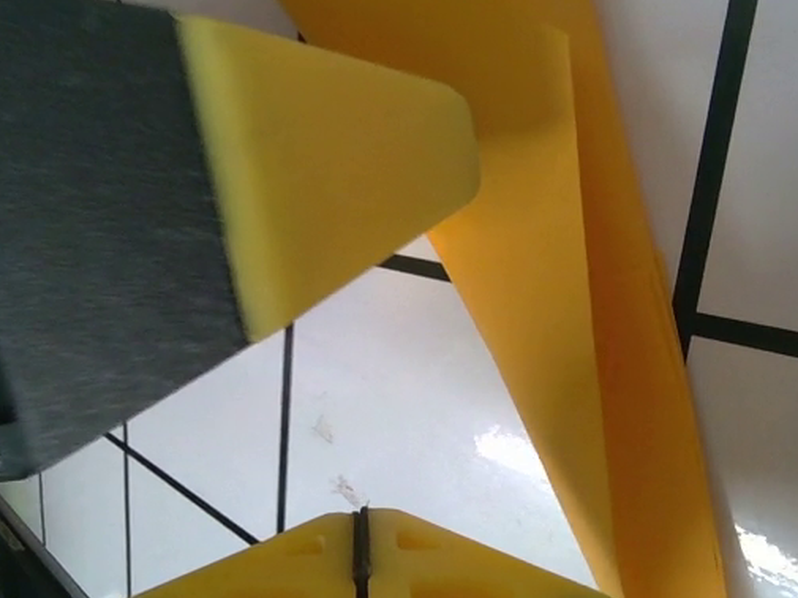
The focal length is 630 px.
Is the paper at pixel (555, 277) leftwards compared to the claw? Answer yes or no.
no
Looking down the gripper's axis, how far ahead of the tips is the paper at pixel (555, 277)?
about 3.9 centimetres
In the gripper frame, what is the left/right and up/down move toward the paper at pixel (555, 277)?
right by 3.6 centimetres, up by 2.6 centimetres
